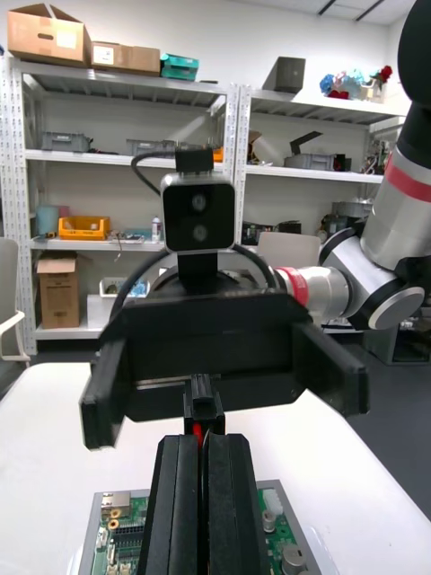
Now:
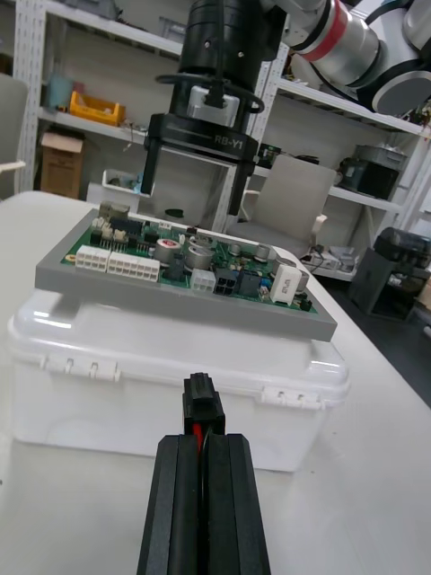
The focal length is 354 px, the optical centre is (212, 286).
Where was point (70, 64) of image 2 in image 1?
[53, 193]
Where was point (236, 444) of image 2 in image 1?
on the gripper
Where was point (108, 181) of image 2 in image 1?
[105, 291]
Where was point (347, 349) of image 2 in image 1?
[382, 515]
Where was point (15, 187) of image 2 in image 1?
[18, 336]
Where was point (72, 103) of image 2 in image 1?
[60, 229]
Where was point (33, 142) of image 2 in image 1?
[29, 271]
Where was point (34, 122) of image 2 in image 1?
[28, 254]
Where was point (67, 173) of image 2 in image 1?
[65, 292]
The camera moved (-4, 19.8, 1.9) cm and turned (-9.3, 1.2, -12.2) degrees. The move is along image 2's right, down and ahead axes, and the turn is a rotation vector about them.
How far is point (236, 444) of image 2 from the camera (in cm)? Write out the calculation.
In image 1: it moves with the camera, so can't triangulate
Depth by eye: about 9.7 cm
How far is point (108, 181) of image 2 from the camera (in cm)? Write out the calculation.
In image 1: (105, 291)
Lens distortion: small
Corrected for the turn = (105, 291) rotated by (9.3, -1.2, 12.2) degrees = (103, 209)
Shift in y = 209 - 181 = 28 px
Pixels from centre = 209 - 286 = -77 px
Depth = (focal length * move down - pixels from centre * move ahead) / shift = (354 * 19.8 - (-77) * 1.9) / 28 = (7009.2 - (-146.3)) / 28 = 7155.5 / 28 = 255.6 cm
